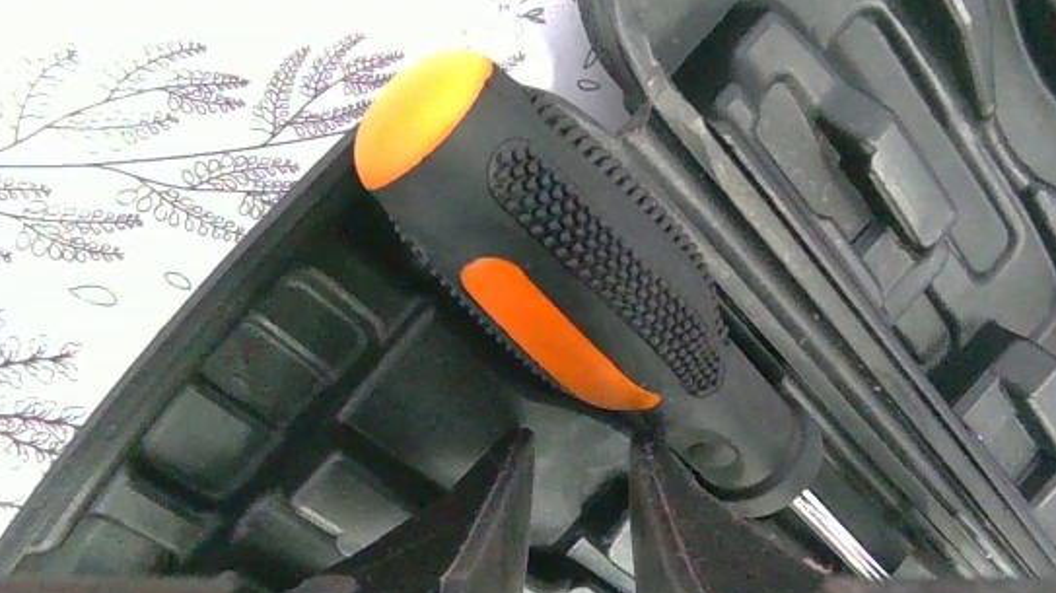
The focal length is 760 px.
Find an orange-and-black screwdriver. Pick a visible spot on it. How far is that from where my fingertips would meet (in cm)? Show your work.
Where the fingertips would meet: at (576, 442), depth ≈ 14.9 cm
Orange-and-black screwdriver: at (524, 216), depth ≈ 10.0 cm
Forward = object depth − fingertip depth = 10.0 − 14.9 = -4.9 cm
Right of the fingertips ≈ -0.6 cm
Down from the fingertips ≈ -3.6 cm
Distance = √(forward² + right² + down²) = √((-4.9)² + (-0.6)² + (-3.6)²) = 6.1 cm
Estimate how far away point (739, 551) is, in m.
0.086
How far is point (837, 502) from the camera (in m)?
0.175
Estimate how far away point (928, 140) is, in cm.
17.6
